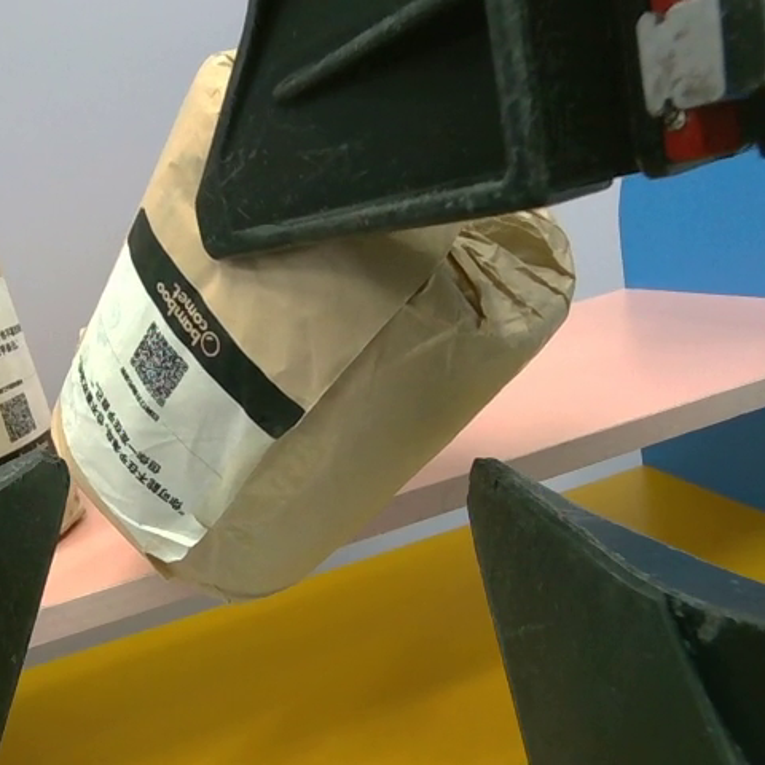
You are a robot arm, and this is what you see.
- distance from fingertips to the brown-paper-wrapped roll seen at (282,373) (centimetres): 3
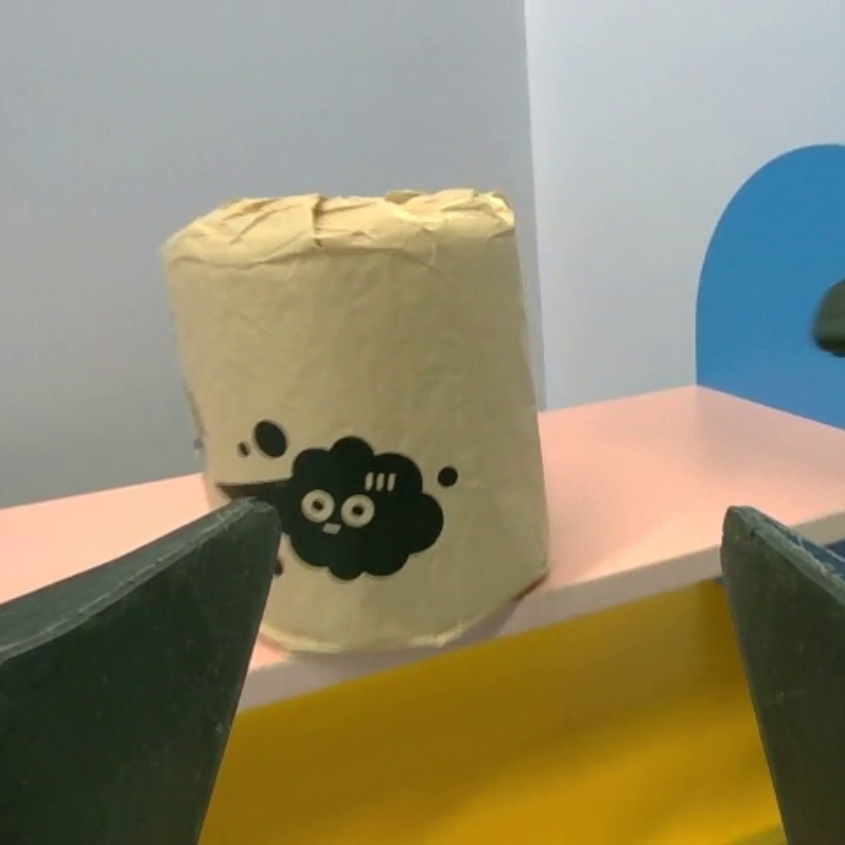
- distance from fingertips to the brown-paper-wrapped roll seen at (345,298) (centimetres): 7
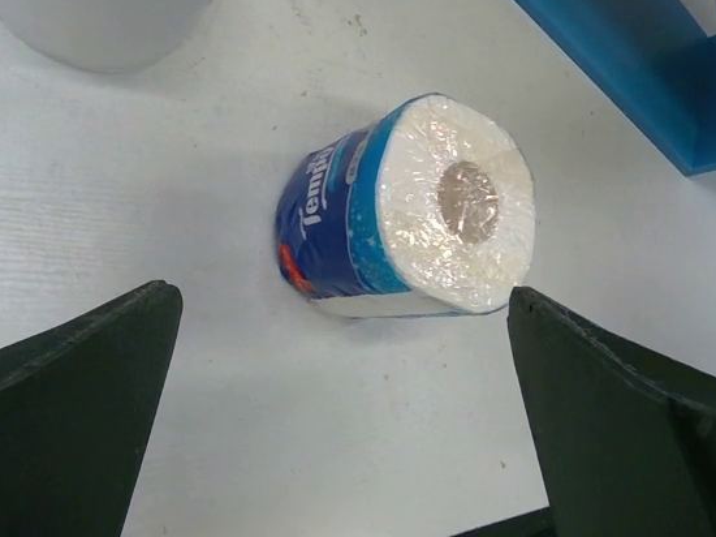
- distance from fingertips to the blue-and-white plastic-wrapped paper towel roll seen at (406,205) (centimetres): 11
